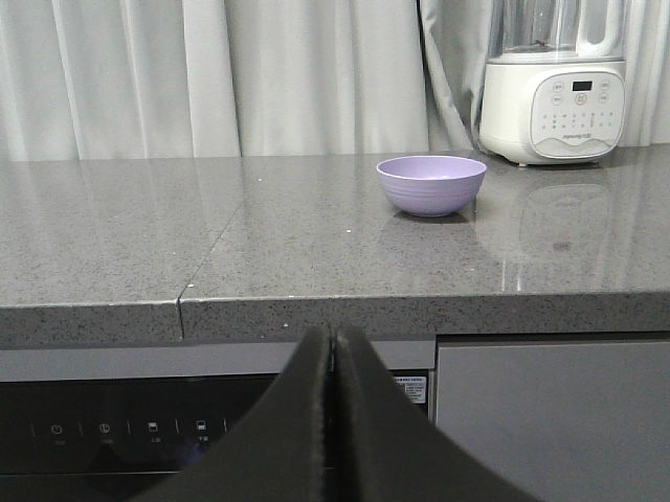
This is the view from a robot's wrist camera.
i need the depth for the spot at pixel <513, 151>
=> 884 mm.
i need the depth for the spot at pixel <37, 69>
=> 1019 mm.
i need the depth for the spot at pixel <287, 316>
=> 461 mm.
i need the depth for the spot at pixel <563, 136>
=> 835 mm.
